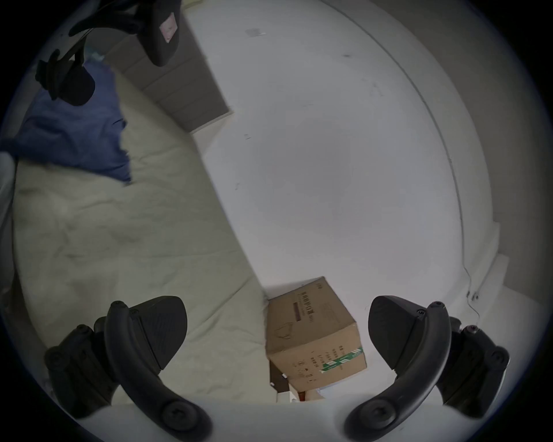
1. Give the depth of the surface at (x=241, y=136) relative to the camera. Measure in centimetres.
Roughly 113.6 cm.
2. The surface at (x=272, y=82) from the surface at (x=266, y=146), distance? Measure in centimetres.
66.1 cm
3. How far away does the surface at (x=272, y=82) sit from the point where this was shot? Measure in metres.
1.098 m from the camera.
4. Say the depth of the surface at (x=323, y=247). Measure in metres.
Roughly 1.228 m from the viewpoint.
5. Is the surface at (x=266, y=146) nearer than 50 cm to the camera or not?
no
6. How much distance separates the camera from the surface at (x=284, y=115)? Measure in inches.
That's 44.6 in.
